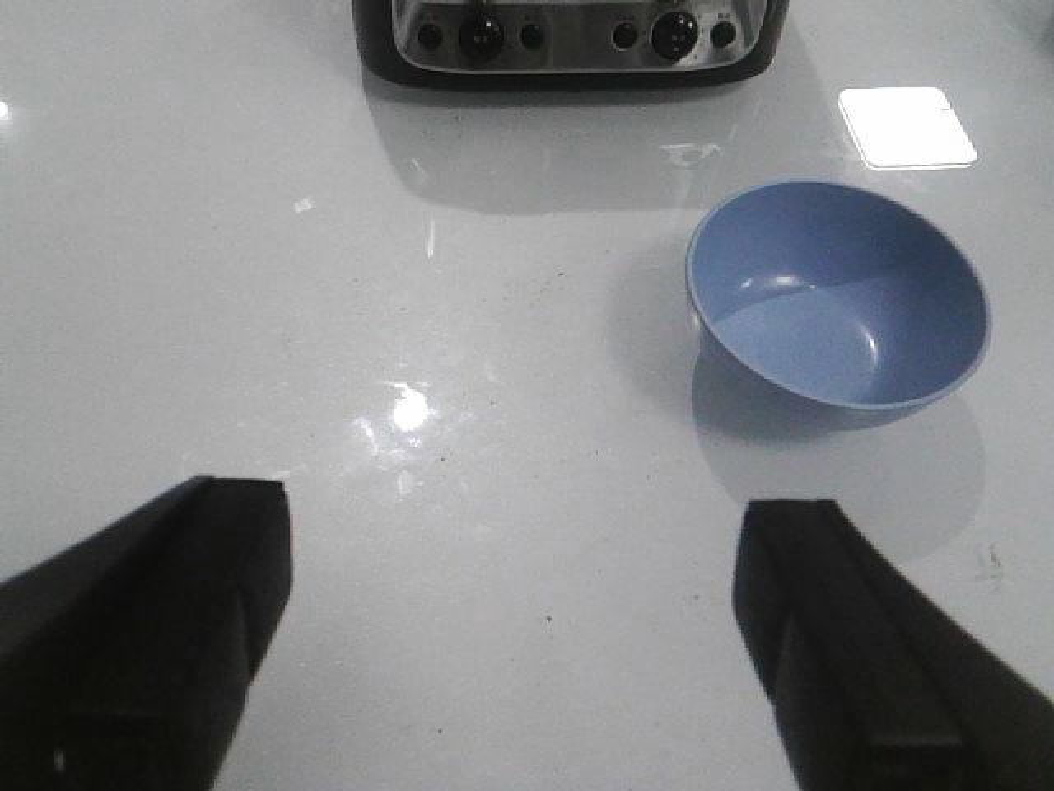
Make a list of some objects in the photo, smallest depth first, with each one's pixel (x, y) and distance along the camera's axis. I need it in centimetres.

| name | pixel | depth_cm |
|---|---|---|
| blue plastic bowl | [835, 297] | 42.8 |
| black silver stereo camera | [450, 43] | 48.4 |

